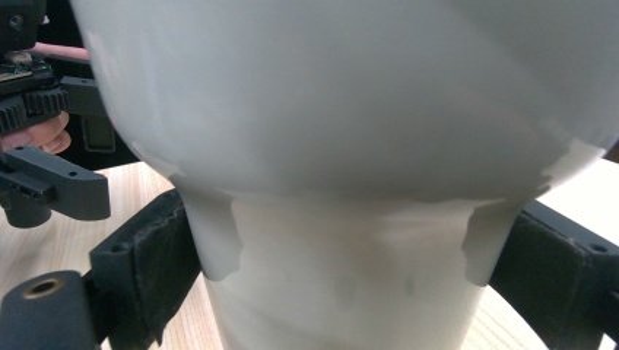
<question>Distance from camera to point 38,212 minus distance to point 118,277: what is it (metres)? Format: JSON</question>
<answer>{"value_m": 0.160}</answer>
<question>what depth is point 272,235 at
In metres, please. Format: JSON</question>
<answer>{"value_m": 0.054}</answer>
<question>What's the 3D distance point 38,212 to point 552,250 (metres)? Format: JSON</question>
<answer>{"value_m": 0.287}</answer>
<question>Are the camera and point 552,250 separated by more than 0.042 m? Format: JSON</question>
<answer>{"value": true}</answer>
